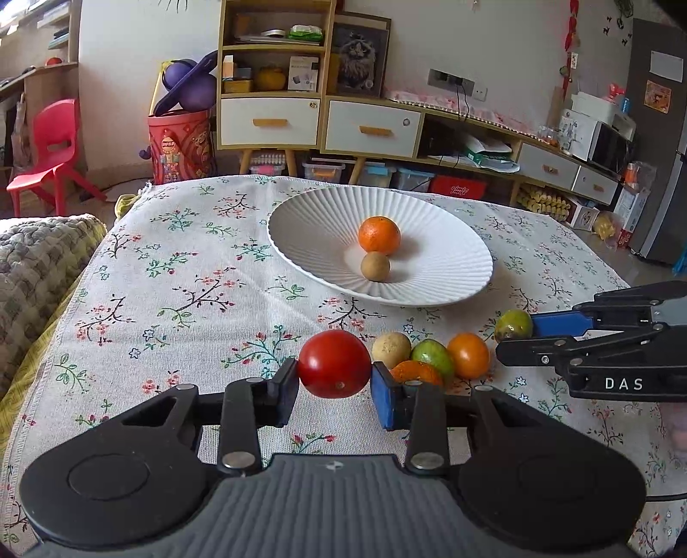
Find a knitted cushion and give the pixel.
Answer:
(39, 258)

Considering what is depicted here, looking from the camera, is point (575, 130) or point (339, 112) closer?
point (339, 112)

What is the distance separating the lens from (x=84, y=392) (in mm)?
158

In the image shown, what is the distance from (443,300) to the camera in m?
0.215

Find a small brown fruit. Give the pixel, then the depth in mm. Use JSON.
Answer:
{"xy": [375, 266], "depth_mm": 271}

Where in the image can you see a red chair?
(52, 150)

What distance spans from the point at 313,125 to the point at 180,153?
513 mm

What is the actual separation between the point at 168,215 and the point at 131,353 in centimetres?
19.6

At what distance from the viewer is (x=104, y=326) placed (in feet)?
0.655

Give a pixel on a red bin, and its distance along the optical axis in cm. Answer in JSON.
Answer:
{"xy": [183, 146], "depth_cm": 101.4}

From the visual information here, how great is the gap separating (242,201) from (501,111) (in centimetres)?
161.7

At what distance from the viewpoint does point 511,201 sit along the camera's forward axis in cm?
142.5

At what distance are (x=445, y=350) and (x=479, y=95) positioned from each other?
5.324ft

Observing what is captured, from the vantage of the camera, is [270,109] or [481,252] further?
[270,109]

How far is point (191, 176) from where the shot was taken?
110.3 centimetres

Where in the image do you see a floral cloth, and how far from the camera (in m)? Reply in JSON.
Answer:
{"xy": [180, 275], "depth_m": 0.263}

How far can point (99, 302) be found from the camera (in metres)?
0.220

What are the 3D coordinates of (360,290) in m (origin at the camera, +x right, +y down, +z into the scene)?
(0.019, -0.002, 0.229)

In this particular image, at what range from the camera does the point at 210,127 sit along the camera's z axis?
3.543 feet

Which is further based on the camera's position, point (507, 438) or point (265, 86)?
point (265, 86)

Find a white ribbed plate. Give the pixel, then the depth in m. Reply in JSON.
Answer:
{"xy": [301, 223], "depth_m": 0.307}

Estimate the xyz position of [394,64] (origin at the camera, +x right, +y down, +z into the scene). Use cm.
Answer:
(27.0, -102.8, 114.5)

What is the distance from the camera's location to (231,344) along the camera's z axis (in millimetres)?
215
